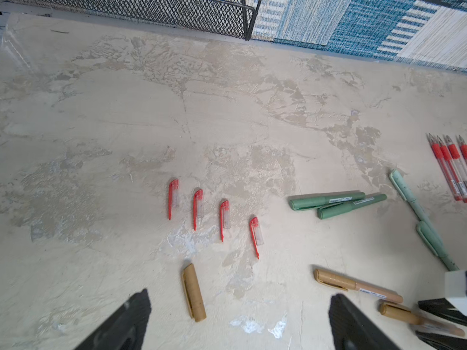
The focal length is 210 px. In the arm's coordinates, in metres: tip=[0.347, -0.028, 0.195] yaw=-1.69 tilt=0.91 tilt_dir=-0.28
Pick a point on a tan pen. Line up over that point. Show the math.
Tan pen: pixel (326, 277)
Spot straight below the gripper: (204, 296)
Offset right in the image ~ 0.159 m
Offset up in the image ~ 0.020 m
Image right, in the arm's axes = (cos(yaw), sin(yaw)) = (cos(-1.69), sin(-1.69)) = (-0.119, -0.993)
Image up, in the arm's axes = (-sin(yaw), cos(yaw)) = (0.993, -0.119)
Move = offset right * image right + offset up * image up = 0.159 * (-0.119, -0.993) + 0.020 * (0.993, -0.119) = (0.001, -0.160) m
New position = tip + move = (0.347, -0.028) + (0.001, -0.160) = (0.348, -0.188) m
Length of the move = sqrt(0.001**2 + (-0.160)**2) = 0.160 m
Lined up already (within 0.02 m)? 0.160 >= 0.02, so no
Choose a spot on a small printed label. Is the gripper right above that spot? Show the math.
Small printed label: pixel (383, 297)
Spot straight below the gripper: (204, 296)
Offset right in the image ~ 0.247 m
Offset up in the image ~ -0.004 m
Image right, in the arm's axes = (cos(yaw), sin(yaw)) = (cos(-1.69), sin(-1.69)) = (-0.119, -0.993)
Image up, in the arm's axes = (-sin(yaw), cos(yaw)) = (0.993, -0.119)
Move = offset right * image right + offset up * image up = 0.247 * (-0.119, -0.993) + (-0.004) * (0.993, -0.119) = (-0.033, -0.245) m
New position = tip + move = (0.347, -0.028) + (-0.033, -0.245) = (0.314, -0.273) m
Length of the move = sqrt((-0.033)**2 + (-0.245)**2) = 0.247 m
Lined up (within 0.02 m)? 0.247 >= 0.02, so no
